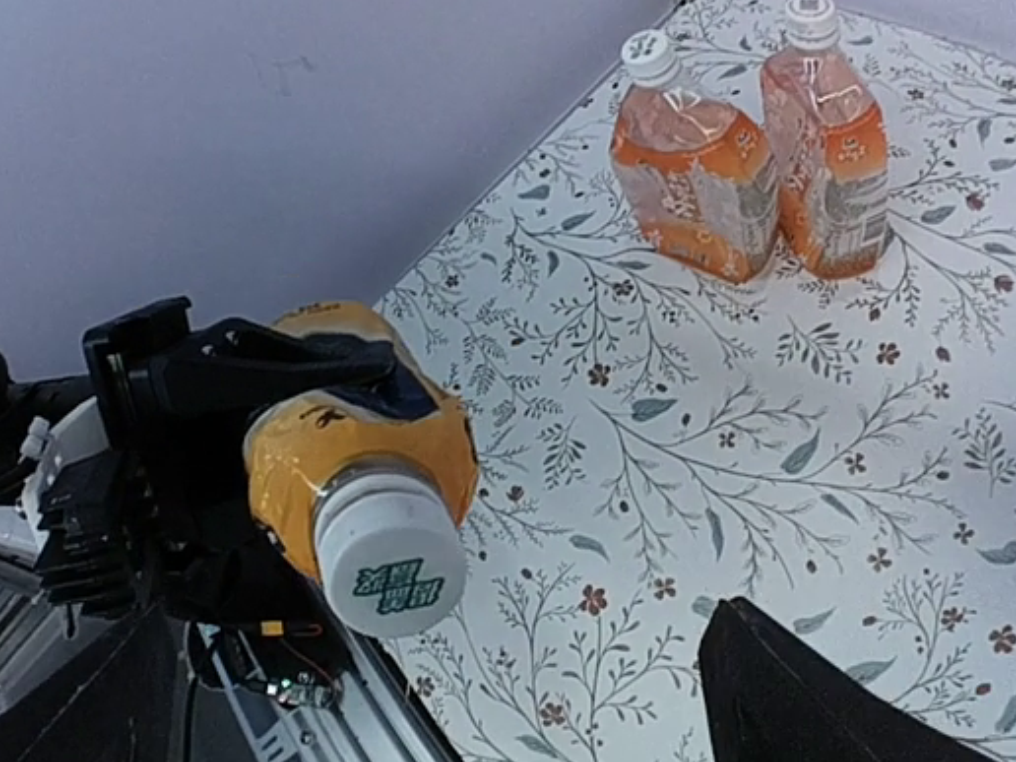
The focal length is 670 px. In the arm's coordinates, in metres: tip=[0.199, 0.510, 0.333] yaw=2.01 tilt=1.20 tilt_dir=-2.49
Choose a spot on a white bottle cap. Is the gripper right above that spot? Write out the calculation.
White bottle cap: pixel (650, 62)
Going straight down, the gripper lands at: (717, 712)
Gap right in the image: about 0.075 m (measured in the arm's xy plane; from this camera angle, the point appears left of the landing spot)
Gap up in the image: about 0.299 m
Image right, in the arm's axes = (cos(yaw), sin(yaw)) = (cos(2.01), sin(2.01)) = (-0.425, 0.905)
Image up, in the arm's axes = (-sin(yaw), cos(yaw)) = (-0.905, -0.425)
Move = gap right * image right + gap up * image up = 0.075 * (-0.425, 0.905) + 0.299 * (-0.905, -0.425) = (-0.302, -0.059) m
Target = tip + move = (0.199, 0.510) + (-0.302, -0.059) = (-0.103, 0.451) m
Length of the move = sqrt((-0.302)^2 + (-0.059)^2) = 0.308 m
Lined up (within 0.02 m)? 0.308 >= 0.02, so no
